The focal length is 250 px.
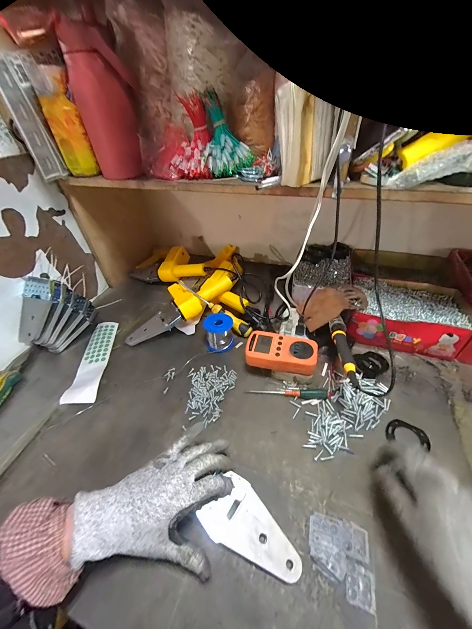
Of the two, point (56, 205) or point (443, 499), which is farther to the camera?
point (56, 205)

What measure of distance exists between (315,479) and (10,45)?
824 mm

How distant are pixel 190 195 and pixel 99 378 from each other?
0.56m

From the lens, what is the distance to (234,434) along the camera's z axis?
1.326 ft

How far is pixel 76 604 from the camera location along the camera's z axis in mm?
270

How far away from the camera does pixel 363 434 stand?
39.0 centimetres

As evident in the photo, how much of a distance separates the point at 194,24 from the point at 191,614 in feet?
2.52

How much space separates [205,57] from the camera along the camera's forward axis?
393 millimetres

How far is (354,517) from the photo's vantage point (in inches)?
12.51

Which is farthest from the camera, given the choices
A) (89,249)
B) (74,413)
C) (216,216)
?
(216,216)

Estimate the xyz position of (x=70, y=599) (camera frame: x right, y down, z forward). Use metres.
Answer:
(-0.186, 0.321, 0.276)

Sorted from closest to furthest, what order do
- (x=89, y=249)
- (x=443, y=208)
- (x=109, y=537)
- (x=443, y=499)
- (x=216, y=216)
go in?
(x=443, y=499), (x=109, y=537), (x=443, y=208), (x=89, y=249), (x=216, y=216)

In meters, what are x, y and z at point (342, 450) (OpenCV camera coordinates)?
(0.164, 0.210, 0.376)

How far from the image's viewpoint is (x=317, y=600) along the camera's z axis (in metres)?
0.27

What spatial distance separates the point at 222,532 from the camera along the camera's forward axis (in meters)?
0.29

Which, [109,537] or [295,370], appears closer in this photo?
[109,537]

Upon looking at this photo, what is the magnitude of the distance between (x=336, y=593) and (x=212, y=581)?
0.14 metres

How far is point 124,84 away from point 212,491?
2.125 feet

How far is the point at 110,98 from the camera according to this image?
0.42 meters

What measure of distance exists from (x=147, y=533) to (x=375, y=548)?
269 mm

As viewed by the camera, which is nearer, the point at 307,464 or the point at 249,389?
the point at 307,464

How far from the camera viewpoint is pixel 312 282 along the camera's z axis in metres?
0.60

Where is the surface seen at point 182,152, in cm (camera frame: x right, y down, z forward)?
(-9.6, -29.4, 44.4)
